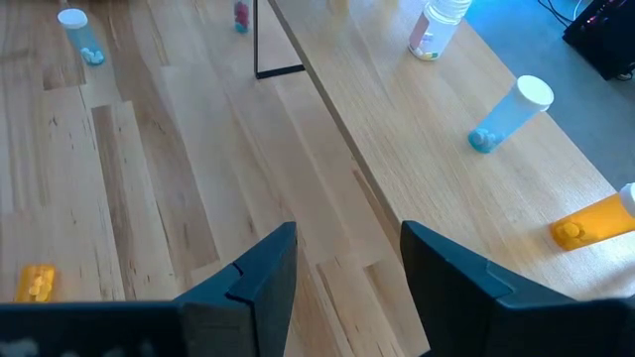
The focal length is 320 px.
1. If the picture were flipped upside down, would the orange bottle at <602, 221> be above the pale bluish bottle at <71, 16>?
yes
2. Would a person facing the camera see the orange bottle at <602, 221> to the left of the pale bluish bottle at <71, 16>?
yes
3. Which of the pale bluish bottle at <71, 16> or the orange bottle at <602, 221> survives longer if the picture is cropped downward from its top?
the orange bottle
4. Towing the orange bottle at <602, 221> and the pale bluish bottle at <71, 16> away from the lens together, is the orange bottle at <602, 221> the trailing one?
yes
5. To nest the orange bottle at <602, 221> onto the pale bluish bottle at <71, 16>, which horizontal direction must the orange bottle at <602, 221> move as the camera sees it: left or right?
left
